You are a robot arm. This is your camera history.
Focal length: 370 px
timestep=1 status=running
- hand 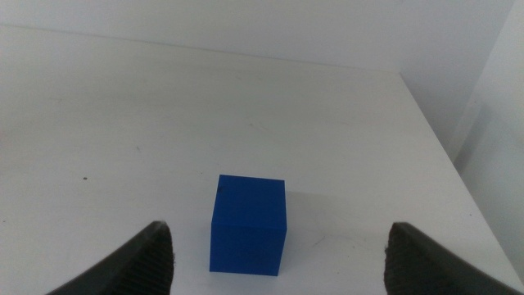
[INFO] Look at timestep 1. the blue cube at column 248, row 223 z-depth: 23.9 cm
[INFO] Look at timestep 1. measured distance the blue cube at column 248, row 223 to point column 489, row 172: 51.8 cm
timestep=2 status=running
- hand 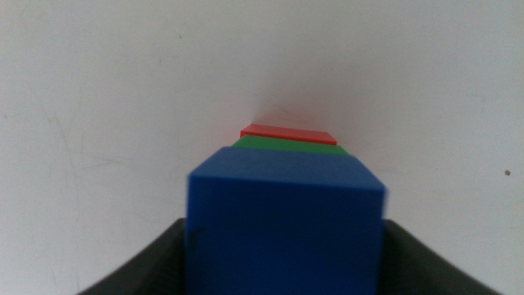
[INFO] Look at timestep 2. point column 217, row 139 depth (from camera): 23.6 cm
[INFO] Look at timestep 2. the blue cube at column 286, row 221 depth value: 9.5 cm
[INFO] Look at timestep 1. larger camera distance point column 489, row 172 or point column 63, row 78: Point column 489, row 172
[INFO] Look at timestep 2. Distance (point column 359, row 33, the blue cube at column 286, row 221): 17.0 cm
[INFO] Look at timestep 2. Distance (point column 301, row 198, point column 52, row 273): 22.4 cm
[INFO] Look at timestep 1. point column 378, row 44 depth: 60.5 cm
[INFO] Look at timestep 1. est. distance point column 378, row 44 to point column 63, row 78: 47.3 cm
